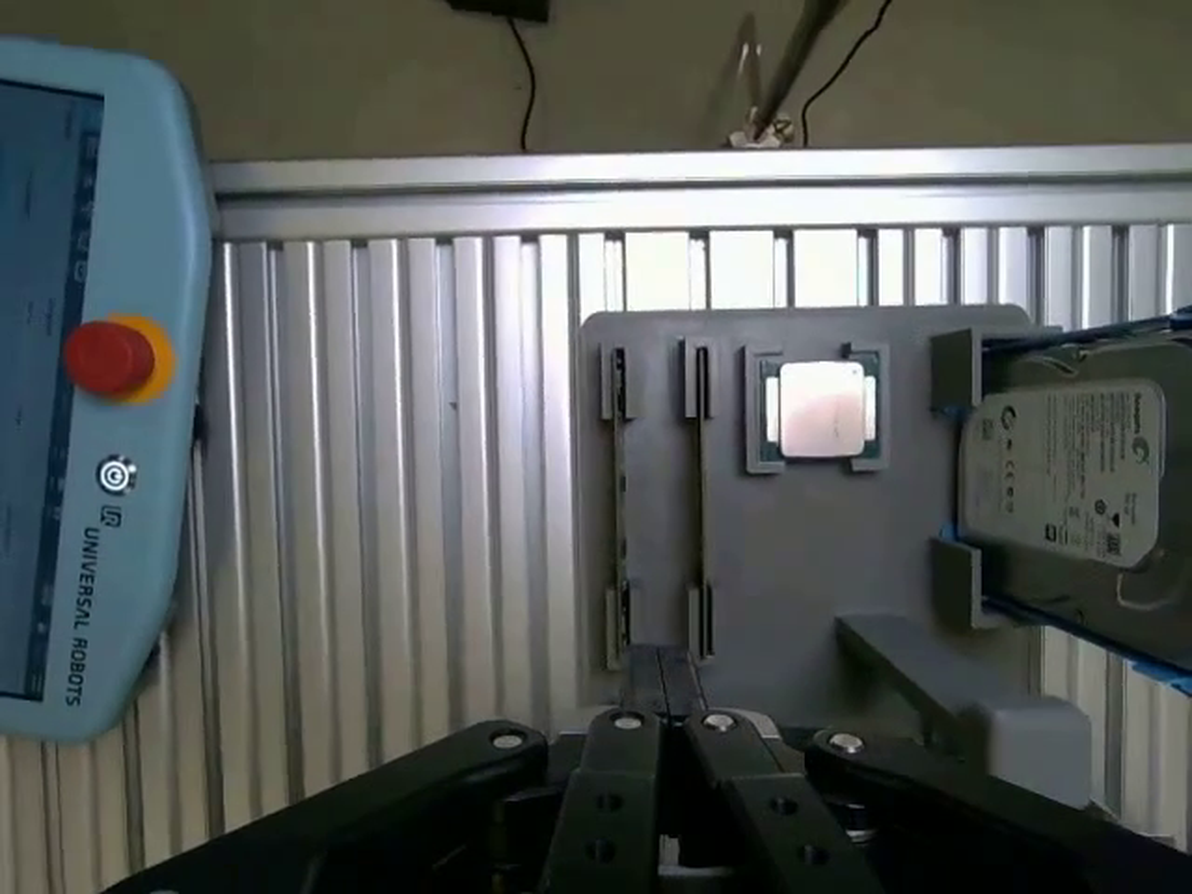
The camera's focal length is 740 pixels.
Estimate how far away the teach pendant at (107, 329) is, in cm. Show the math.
Actual size ≈ 28.6 cm
Edge pixels: (107, 53), (107, 727)
Size in pixels = 727 − 53 = 674 px
Depth = focal length × actual size / size in pixels = 740 × 28.6 / 674 = 31.4 cm
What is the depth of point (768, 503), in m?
0.340
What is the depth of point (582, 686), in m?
0.352
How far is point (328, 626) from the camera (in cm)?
35.1
